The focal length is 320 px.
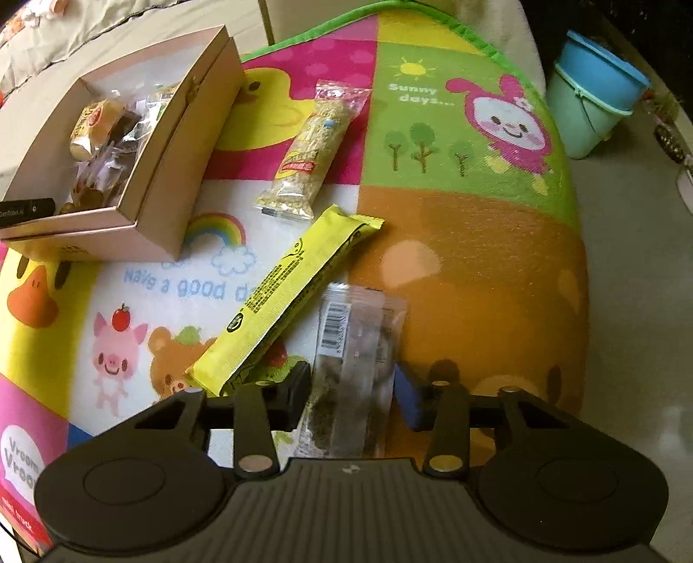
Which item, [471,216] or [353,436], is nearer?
[353,436]

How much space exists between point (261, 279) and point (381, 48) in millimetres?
248

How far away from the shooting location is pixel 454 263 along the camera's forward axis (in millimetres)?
182

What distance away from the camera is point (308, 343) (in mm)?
174

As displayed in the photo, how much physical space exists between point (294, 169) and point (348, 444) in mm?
161

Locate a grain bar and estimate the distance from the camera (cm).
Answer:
[316, 147], 19.4 cm

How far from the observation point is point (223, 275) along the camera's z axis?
192 millimetres

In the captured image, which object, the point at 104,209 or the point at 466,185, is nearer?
the point at 104,209

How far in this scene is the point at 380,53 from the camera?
24.0 centimetres

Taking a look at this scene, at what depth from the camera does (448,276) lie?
0.588 ft

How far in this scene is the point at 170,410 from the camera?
74 mm

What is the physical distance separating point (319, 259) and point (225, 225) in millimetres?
79

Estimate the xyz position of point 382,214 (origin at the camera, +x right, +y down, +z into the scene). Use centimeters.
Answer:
(1.7, -5.0, 19.3)

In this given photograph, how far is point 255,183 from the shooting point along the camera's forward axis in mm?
209

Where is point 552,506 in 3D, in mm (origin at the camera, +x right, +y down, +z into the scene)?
(35, 37, 39)

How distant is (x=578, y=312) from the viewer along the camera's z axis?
0.18 meters

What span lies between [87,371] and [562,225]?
361 millimetres

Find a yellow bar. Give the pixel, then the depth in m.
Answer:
(286, 298), 0.165 m

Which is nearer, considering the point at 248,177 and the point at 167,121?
the point at 167,121

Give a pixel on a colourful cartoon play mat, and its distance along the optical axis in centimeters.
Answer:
[468,242], 18.5 centimeters
